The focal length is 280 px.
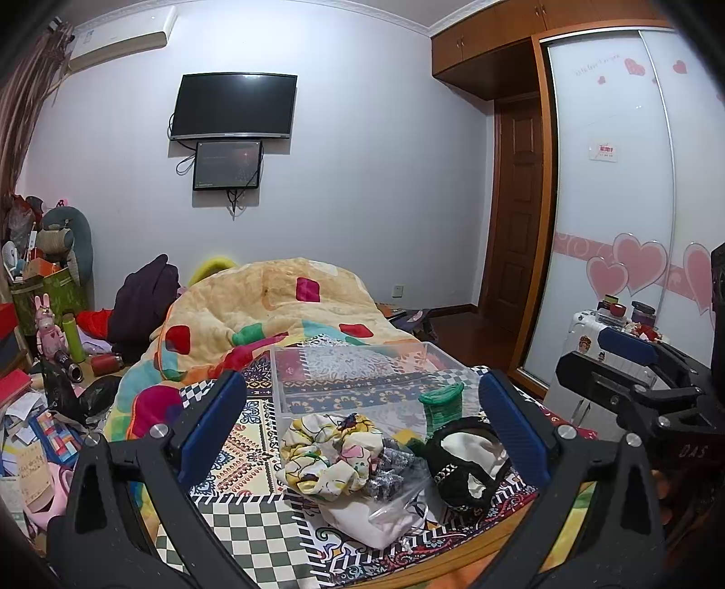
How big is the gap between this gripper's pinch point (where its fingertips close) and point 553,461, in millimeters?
94

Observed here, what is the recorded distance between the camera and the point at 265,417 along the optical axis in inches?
12.56

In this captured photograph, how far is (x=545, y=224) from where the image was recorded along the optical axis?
1.118m

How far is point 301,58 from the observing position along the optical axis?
4.223ft

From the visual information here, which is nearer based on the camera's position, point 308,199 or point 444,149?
point 308,199

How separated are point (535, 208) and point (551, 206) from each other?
786mm

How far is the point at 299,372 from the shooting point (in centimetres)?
39.7

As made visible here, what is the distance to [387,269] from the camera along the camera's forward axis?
201.6 cm

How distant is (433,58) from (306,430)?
251.4 centimetres

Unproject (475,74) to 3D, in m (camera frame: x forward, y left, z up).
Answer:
(1.483, -0.841, 1.643)

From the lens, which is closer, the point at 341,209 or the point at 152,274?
the point at 152,274

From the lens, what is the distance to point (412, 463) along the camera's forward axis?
0.649 feet

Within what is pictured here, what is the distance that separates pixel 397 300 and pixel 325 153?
3.922 feet

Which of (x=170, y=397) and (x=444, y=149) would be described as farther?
(x=444, y=149)

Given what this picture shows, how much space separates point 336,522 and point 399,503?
5.1 cm

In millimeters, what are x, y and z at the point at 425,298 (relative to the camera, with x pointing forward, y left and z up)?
(2248, -509, -46)

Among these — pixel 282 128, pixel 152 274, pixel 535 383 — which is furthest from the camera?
pixel 282 128

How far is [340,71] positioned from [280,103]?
50.5cm

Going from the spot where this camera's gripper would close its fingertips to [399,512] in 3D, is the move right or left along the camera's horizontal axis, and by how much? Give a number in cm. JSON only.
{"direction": "right", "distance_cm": 2.9}

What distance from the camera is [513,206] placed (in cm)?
193.2

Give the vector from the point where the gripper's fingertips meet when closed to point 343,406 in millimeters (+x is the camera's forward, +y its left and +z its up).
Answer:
(237, 28, -124)

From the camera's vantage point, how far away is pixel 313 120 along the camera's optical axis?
1478mm

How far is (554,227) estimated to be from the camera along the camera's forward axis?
3.651 ft

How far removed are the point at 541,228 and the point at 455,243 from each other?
107.6 cm

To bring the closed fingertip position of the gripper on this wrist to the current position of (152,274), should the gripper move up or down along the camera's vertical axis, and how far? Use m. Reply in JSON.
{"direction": "up", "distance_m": 0.102}

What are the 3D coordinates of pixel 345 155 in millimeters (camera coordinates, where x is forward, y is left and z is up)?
(1633, 113, 878)

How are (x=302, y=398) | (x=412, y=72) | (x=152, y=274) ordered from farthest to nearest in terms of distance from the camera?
(x=412, y=72)
(x=152, y=274)
(x=302, y=398)
